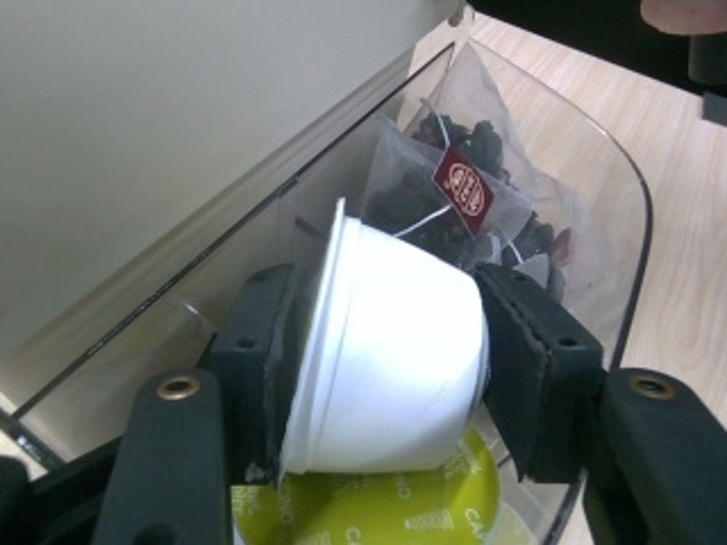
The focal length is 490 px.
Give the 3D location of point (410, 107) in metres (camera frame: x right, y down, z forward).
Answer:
(0.014, -0.052, 0.156)

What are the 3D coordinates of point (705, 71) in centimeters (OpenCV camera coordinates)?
(13.1, -7.7, 19.5)

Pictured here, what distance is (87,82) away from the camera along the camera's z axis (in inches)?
2.40

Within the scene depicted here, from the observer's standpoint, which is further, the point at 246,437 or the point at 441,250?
the point at 441,250

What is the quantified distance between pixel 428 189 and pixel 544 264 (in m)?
0.043

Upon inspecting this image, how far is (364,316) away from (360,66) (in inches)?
2.71

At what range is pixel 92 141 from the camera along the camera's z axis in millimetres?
65

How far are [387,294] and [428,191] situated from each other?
60 mm

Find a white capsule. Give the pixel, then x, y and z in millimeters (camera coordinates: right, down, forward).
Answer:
[391, 350], at (4, 12, 76)

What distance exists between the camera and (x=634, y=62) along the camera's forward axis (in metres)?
0.468

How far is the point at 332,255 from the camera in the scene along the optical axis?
0.079m

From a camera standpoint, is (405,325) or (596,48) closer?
(405,325)

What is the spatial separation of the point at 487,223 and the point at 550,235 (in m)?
0.036

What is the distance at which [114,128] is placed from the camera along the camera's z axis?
0.067 meters

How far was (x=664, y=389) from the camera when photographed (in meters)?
0.066

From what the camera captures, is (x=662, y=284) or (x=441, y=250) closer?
(x=441, y=250)

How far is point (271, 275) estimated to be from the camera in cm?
9.2

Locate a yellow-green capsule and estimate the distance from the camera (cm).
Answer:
(369,512), 7.9 cm

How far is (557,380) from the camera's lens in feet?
0.228
